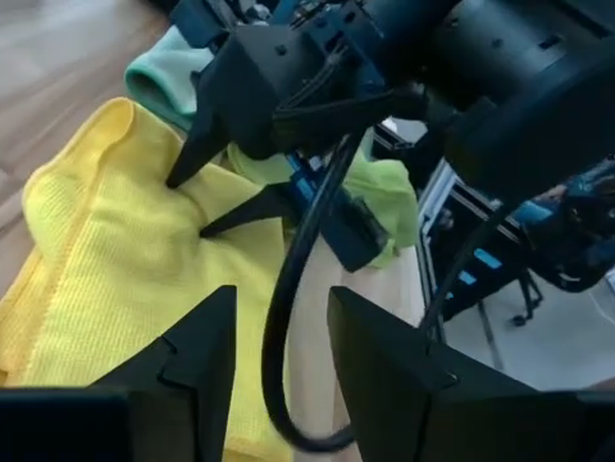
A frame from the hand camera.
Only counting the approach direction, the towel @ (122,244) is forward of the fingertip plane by 4.6 in.
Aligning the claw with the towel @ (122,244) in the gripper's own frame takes 3.2 in to the left and 1.1 in down.
